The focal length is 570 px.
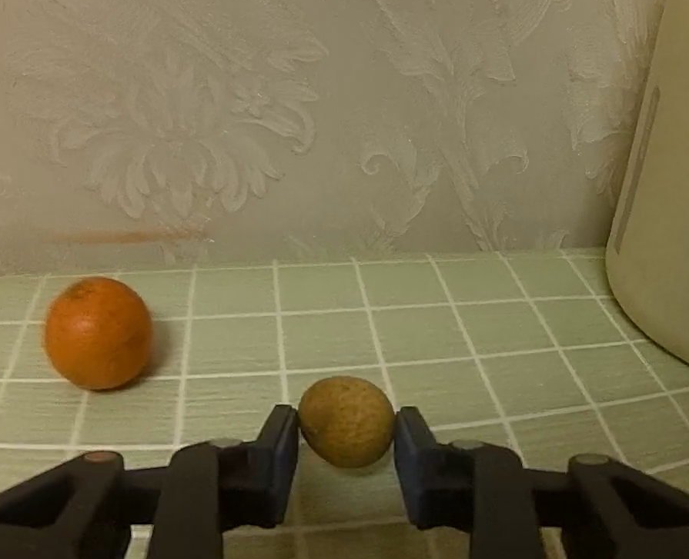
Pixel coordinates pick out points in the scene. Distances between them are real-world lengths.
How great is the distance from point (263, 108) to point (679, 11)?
7.55 inches

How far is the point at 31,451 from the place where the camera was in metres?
0.170

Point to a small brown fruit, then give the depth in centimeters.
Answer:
(346, 422), 14.6 centimeters

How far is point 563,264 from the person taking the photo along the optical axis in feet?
0.931

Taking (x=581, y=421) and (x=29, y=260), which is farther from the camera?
(x=29, y=260)

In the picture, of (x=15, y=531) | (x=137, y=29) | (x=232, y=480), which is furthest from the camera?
(x=137, y=29)

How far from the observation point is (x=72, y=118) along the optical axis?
24.2cm

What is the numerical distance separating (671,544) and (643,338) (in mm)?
196

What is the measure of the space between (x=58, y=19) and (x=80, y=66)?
0.025 m

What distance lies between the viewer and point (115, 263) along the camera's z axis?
0.281 metres

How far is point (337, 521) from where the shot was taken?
15.9 centimetres

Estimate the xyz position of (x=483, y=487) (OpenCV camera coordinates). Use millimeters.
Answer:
(22, 34, 87)

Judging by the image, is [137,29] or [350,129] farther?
[350,129]

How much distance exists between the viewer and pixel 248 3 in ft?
0.753

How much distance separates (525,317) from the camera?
24.6 centimetres

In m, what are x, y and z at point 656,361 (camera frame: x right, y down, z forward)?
(0.135, 0.036, 0.222)

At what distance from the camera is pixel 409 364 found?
0.219 m

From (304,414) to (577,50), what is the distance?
0.228 m
